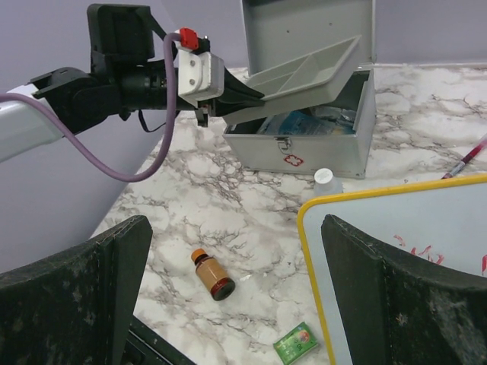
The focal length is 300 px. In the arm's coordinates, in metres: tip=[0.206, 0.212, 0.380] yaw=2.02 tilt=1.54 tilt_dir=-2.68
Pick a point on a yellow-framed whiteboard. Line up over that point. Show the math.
Yellow-framed whiteboard: at (430, 214)
Spot straight below the gripper: (327, 328)
Gap right in the image ≈ 0.117 m
Gap up in the image ≈ 0.060 m
Image right, in the arm's axes = (cos(yaw), sin(yaw)) = (cos(2.02), sin(2.02)) = (-0.434, 0.901)
Image up, in the arm's axes = (-sin(yaw), cos(yaw)) = (-0.901, -0.434)
Move = gap right × image right + gap up × image up = 0.117 × (-0.434, 0.901) + 0.060 × (-0.901, -0.434) = (-0.105, 0.079) m
Goal = tip + move = (0.206, 0.212) + (-0.105, 0.079) = (0.101, 0.291) m
Distance to move = √((-0.105)² + 0.079²) = 0.131 m
Lined up to begin with (within 0.02 m)? 0.131 ≥ 0.02, so no
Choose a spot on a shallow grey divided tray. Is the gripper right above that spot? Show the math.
Shallow grey divided tray: at (315, 85)
Spot straight below the gripper: (327, 328)
Gap right in the image ≈ 0.052 m (measured in the arm's xy plane; from this camera angle, the point appears left of the landing spot)
Gap up in the image ≈ 0.265 m
Image right, in the arm's axes = (cos(yaw), sin(yaw)) = (cos(2.02), sin(2.02)) = (-0.434, 0.901)
Image up, in the arm's axes = (-sin(yaw), cos(yaw)) = (-0.901, -0.434)
Move = gap right × image right + gap up × image up = 0.052 × (-0.434, 0.901) + 0.265 × (-0.901, -0.434) = (-0.261, -0.068) m
Goal = tip + move = (0.206, 0.212) + (-0.261, -0.068) = (-0.055, 0.144) m
Distance to move = √((-0.261)² + (-0.068)²) = 0.270 m
Lined up (within 0.02 m)? 0.270 ≥ 0.02, so no
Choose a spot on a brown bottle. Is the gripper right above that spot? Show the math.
Brown bottle: at (211, 274)
Spot straight below the gripper: (327, 328)
Gap right in the image ≈ -0.193 m
Gap up in the image ≈ 0.120 m
Image right, in the arm's axes = (cos(yaw), sin(yaw)) = (cos(2.02), sin(2.02)) = (-0.434, 0.901)
Image up, in the arm's axes = (-sin(yaw), cos(yaw)) = (-0.901, -0.434)
Move = gap right × image right + gap up × image up = -0.193 × (-0.434, 0.901) + 0.120 × (-0.901, -0.434) = (-0.024, -0.226) m
Goal = tip + move = (0.206, 0.212) + (-0.024, -0.226) = (0.182, -0.014) m
Distance to move = √((-0.024)² + (-0.226)²) = 0.227 m
Lined up (within 0.02 m)? 0.227 ≥ 0.02, so no
